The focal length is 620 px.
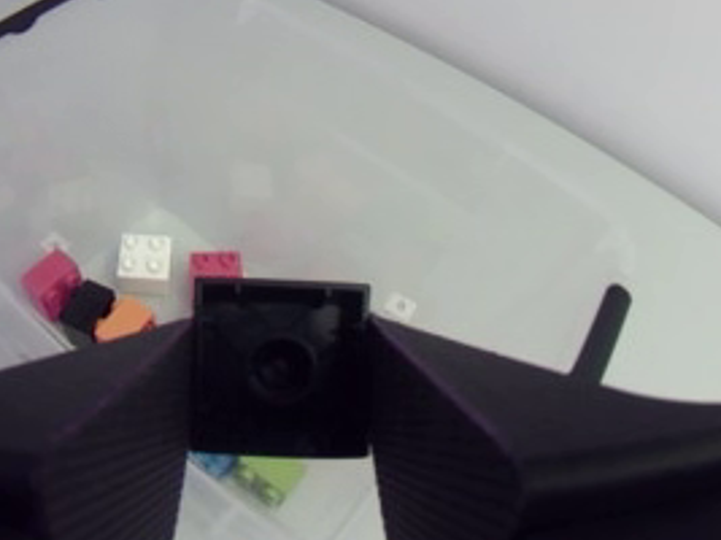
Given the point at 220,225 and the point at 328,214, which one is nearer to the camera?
the point at 328,214

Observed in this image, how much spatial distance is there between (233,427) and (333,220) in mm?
229

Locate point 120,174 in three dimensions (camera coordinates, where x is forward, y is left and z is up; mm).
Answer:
(349, 145, 56)

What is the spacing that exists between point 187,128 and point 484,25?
32.5 cm

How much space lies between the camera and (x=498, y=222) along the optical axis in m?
0.270

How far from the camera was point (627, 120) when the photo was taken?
52.8 cm

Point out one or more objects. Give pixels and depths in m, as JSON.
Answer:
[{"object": "small black brick", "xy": [279, 360], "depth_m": 0.104}]

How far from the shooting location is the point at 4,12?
0.481 metres

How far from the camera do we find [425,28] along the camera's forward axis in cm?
56.8

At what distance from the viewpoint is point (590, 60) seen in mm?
508

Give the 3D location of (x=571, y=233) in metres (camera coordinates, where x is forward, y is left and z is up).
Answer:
(0.253, -0.090, 0.013)

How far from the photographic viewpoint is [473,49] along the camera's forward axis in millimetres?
560

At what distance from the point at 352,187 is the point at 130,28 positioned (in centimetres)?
14.4

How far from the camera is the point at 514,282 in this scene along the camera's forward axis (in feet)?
0.932

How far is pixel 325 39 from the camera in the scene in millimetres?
264

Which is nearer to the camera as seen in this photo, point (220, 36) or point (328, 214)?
point (220, 36)

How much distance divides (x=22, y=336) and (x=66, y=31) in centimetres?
16.3
